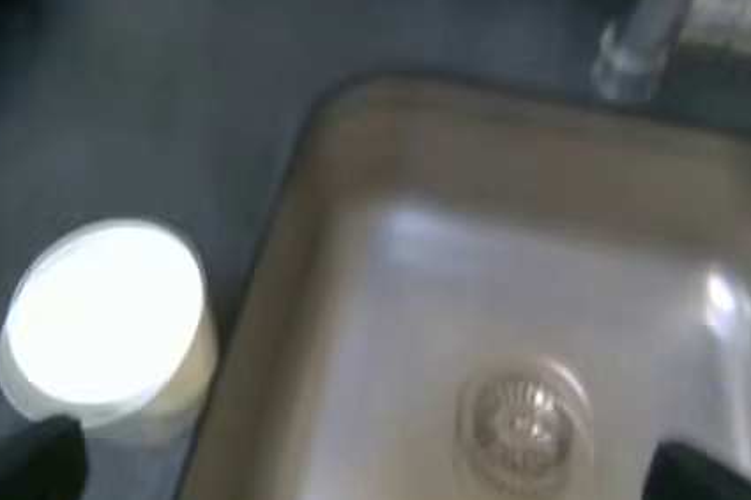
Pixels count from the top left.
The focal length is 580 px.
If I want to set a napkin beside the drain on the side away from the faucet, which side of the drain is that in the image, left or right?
left
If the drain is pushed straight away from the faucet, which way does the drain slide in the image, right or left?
left
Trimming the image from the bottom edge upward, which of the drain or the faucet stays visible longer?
the faucet
